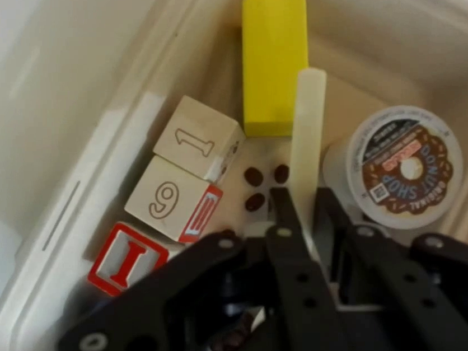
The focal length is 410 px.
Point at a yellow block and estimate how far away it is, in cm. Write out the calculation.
Position in the image: (275, 48)
Opposite edges: (243, 66), (308, 65)
Apparent span = √((308 - 243)² + (66 - 65)²) = 65 px
Real span ≈ 3.0 cm
Depth = focal length · real span / apparent span = 410 · 3.0 / 65 = 18.9 cm
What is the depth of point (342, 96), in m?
0.219
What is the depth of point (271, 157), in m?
0.216
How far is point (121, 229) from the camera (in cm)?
18.6
